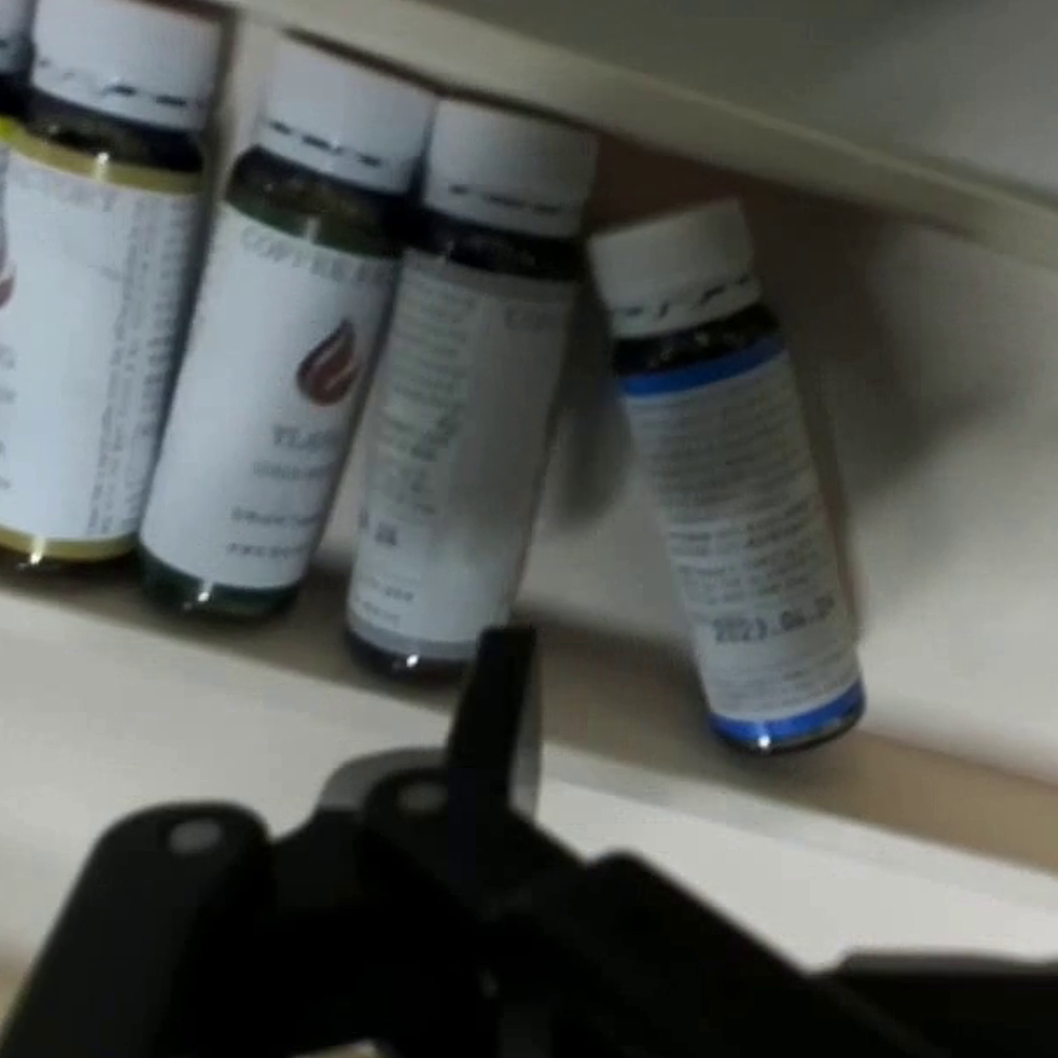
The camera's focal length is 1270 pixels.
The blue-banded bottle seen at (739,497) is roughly 25 mm across.
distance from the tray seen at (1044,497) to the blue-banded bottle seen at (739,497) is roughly 53 mm
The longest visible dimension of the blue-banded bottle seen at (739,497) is 76 mm.
